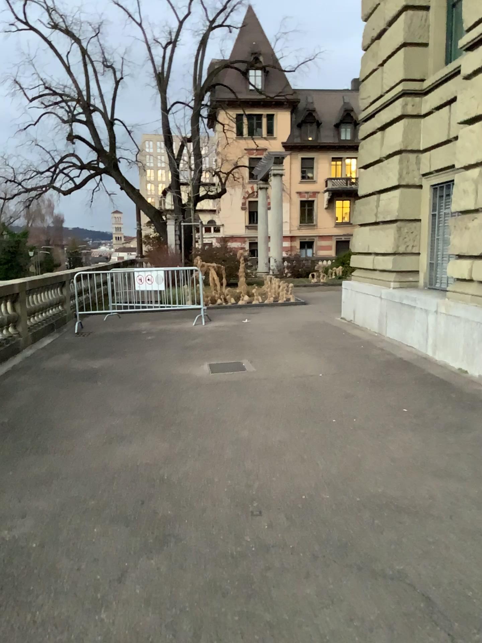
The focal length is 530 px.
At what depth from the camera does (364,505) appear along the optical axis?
2986 mm

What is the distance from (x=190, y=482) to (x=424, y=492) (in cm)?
141

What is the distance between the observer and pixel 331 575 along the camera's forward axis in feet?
7.79

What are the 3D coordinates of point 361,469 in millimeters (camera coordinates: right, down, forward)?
(786, 1004, 3436)

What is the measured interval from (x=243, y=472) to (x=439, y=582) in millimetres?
1448

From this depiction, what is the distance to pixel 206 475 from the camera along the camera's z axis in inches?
136

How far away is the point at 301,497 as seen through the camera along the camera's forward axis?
3.10 m

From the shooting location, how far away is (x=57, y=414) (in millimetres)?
4820

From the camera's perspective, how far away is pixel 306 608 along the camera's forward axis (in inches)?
85.7

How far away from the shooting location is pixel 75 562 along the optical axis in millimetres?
2549

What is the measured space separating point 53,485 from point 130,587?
1271 millimetres

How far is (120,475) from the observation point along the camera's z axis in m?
3.50

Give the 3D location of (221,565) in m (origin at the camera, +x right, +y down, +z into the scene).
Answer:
(-0.09, 1.17, 2.49)

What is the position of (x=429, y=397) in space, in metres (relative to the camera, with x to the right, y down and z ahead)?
(1.72, 0.75, 4.83)

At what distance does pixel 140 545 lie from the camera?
105 inches

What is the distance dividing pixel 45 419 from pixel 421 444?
10.3 feet
